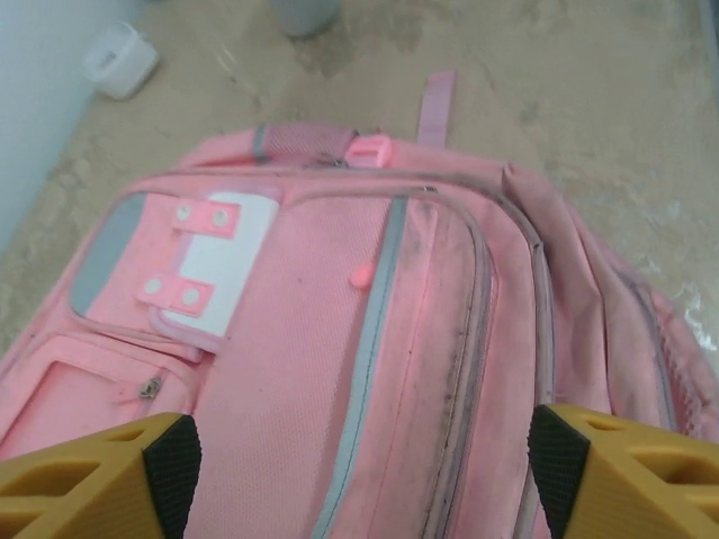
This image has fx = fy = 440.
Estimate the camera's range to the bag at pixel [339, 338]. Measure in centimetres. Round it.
23 cm
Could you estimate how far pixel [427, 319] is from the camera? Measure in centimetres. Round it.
21 cm
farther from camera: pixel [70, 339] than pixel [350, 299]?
Yes
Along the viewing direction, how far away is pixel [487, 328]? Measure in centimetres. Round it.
21 cm
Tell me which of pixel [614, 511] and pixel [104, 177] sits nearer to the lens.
Pixel [614, 511]
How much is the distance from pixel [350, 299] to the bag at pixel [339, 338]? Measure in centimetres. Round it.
2 cm
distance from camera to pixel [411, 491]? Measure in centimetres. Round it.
18 cm
